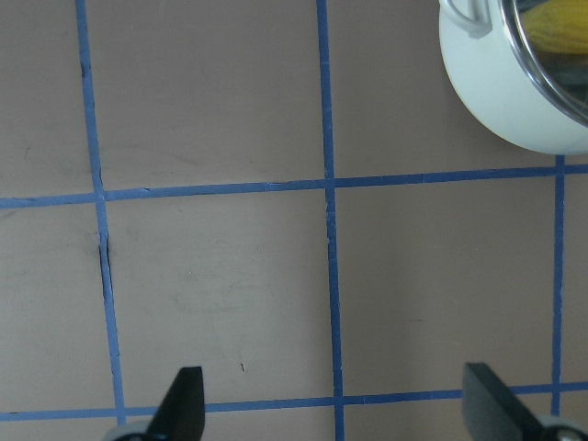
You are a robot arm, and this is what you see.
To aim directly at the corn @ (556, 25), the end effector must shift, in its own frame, up.
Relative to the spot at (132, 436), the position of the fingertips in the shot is higher.
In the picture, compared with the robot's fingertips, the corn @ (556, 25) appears higher.
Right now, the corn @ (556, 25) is 342mm from the gripper tips.
